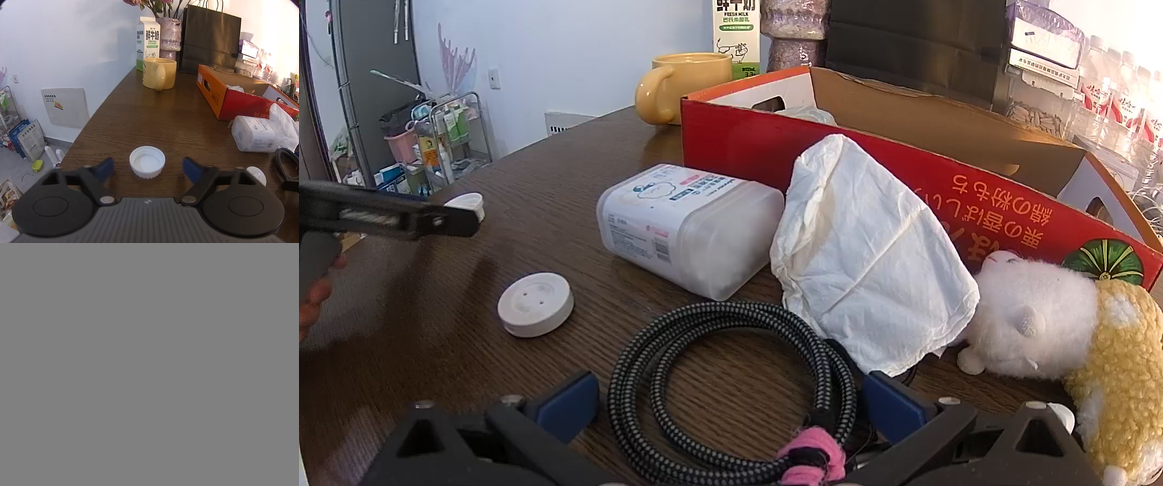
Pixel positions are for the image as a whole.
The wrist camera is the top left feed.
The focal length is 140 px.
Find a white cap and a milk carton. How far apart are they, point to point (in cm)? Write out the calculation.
White cap: pixel (147, 161), depth ~ 15.6 cm
Milk carton: pixel (147, 42), depth ~ 46.4 cm
Offset in the image plane ~ 35.5 cm
Depth offset = 46.4 - 15.6 = 30.8 cm
Distance = sqrt(offset in the image plane**2 + depth offset**2) = sqrt(35.5**2 + 30.8**2) = 47.0 cm
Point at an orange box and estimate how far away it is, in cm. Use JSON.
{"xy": [211, 89], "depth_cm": 30.2}
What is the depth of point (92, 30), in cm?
59.0
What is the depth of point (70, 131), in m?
1.02
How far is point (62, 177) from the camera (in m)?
0.07
